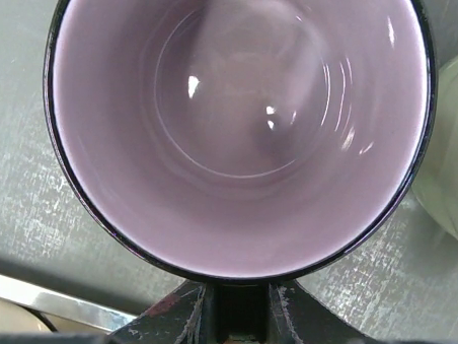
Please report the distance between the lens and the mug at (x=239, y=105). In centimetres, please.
around 13.2 cm
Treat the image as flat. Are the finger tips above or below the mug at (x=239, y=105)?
below
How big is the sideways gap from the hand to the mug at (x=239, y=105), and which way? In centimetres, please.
0.1 cm to the left
